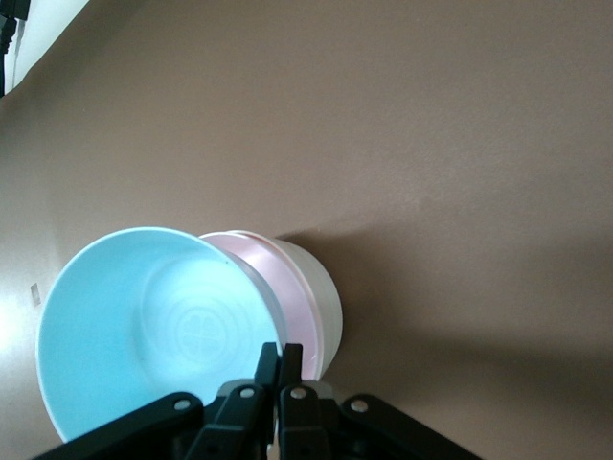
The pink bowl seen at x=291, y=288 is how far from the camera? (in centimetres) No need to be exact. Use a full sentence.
The pink bowl seen at x=291, y=288 is at a depth of 20 cm.
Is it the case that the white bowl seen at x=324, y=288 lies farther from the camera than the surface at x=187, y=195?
no
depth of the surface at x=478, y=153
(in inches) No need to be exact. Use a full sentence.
Relative to the camera, the surface at x=478, y=153 sits at a depth of 8 in.
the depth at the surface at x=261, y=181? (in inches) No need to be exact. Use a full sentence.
The surface at x=261, y=181 sits 11 in from the camera.
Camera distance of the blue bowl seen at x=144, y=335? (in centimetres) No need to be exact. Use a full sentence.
The camera is separated from the blue bowl seen at x=144, y=335 by 20 cm.
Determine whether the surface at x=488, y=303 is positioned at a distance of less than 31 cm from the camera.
yes
